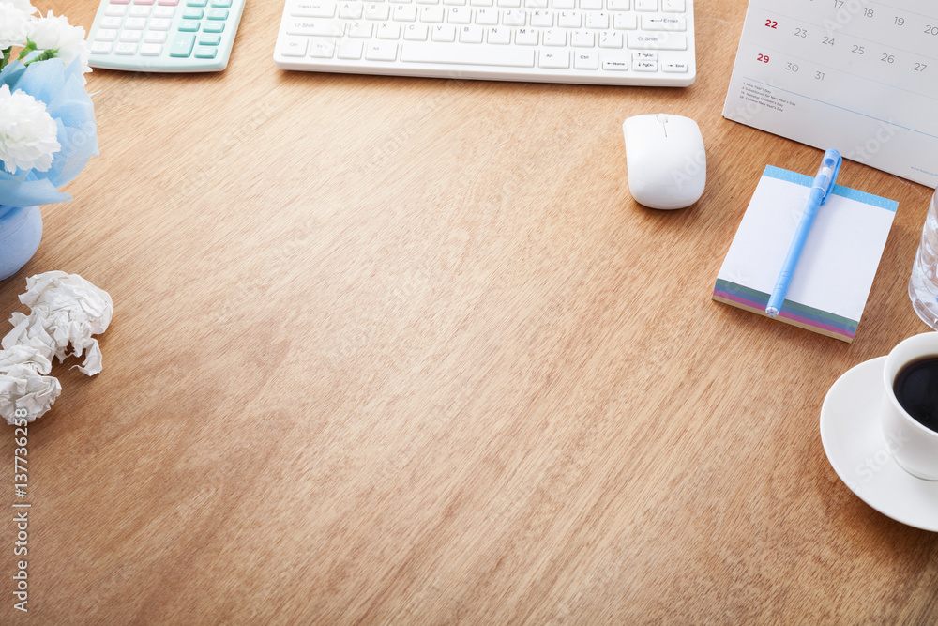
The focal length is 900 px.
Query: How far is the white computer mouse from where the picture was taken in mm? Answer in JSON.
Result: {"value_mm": 602}
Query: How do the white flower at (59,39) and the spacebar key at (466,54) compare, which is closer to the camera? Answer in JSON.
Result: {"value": "white flower"}
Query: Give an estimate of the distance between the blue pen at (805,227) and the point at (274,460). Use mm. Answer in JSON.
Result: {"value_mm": 366}
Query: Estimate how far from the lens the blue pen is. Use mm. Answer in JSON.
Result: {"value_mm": 580}
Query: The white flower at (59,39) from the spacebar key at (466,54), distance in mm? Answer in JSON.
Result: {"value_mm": 282}
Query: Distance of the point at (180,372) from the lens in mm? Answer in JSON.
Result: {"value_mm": 574}
